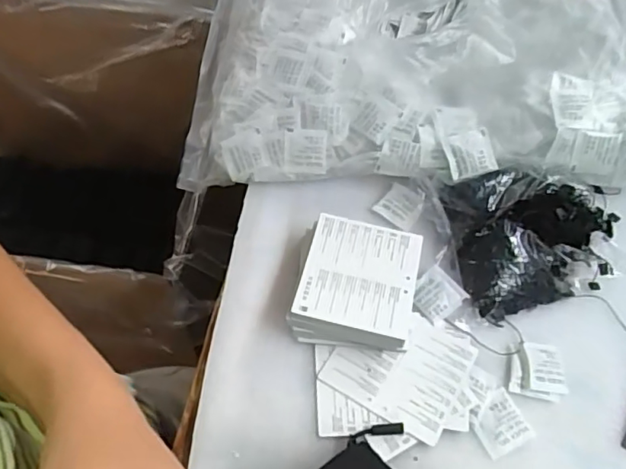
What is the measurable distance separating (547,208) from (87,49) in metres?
0.79

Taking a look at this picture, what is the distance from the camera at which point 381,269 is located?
0.46 metres

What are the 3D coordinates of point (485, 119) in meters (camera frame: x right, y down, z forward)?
(0.164, -0.109, 0.525)

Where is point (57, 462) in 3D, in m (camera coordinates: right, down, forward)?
(-0.098, 0.088, 0.213)

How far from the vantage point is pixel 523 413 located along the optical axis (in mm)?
426

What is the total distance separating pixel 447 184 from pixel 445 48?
143 millimetres

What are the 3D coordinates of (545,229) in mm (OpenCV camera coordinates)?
(201, -4, 477)

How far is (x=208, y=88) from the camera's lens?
0.62 m

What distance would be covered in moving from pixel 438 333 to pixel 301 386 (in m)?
0.12

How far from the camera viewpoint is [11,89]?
1.04 metres

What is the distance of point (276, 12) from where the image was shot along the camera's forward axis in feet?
1.87

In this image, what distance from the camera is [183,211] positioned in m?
0.76

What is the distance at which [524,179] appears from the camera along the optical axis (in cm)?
49.2

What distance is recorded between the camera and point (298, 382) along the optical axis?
43.2cm

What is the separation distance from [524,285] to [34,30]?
87.8 cm

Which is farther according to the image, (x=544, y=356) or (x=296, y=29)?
(x=296, y=29)

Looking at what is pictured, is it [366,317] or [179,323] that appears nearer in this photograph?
[366,317]

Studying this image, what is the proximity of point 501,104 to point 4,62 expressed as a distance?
0.90m

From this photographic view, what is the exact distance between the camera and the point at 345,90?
0.53 meters

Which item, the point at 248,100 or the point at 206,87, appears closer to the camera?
the point at 248,100

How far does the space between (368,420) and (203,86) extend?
1.311 feet

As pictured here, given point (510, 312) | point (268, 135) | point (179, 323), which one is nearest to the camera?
point (510, 312)

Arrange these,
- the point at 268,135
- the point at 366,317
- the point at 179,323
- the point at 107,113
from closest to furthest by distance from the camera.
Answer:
1. the point at 366,317
2. the point at 268,135
3. the point at 179,323
4. the point at 107,113
